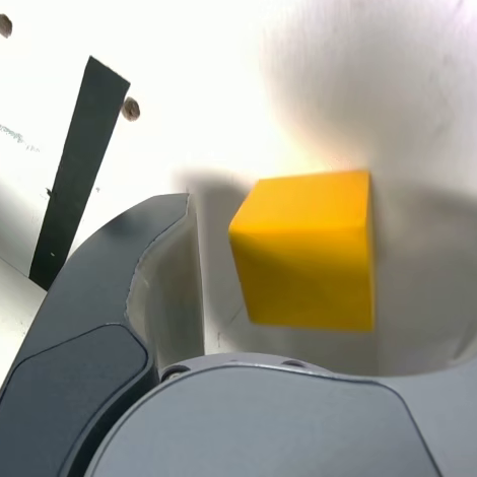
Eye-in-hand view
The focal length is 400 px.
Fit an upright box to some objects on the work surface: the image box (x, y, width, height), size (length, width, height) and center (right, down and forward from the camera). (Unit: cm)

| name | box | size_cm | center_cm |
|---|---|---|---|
| yellow cube | [229, 171, 145, 160] | [4.0, 3.8, 4.1] | [2.5, 0.2, 14.0] |

